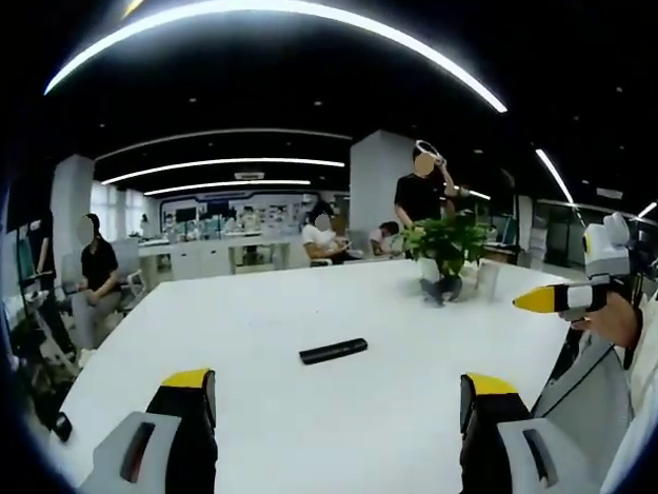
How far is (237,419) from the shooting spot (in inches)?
9.24

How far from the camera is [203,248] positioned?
2322 millimetres

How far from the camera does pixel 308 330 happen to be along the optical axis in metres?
0.532

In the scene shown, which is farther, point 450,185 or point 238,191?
point 238,191

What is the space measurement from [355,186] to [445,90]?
2.092 m

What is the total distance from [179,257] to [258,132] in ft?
7.277

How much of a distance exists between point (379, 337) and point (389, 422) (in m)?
0.256

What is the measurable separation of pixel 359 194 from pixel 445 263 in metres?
2.792

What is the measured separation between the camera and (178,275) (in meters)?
2.191

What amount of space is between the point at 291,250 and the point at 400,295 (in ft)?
7.332

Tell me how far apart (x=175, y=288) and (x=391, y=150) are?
2969 millimetres

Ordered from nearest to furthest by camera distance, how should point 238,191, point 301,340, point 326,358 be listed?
point 326,358 → point 301,340 → point 238,191

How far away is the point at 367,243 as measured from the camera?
10.276 feet

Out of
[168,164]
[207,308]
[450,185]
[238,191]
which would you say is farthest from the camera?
[238,191]

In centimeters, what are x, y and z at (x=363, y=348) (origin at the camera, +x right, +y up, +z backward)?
(7.3, -21.5, -43.7)

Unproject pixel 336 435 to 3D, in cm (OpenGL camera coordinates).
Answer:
(0.6, -25.0, -21.9)

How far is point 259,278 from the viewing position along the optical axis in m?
1.005

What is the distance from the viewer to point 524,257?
8.898 feet

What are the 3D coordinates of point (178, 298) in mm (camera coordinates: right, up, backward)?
(-589, -187, -707)

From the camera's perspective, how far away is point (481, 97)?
1.667 metres

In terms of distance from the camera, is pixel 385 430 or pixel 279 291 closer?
pixel 385 430

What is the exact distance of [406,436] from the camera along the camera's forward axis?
0.203 m

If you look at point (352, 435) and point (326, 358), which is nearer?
point (352, 435)
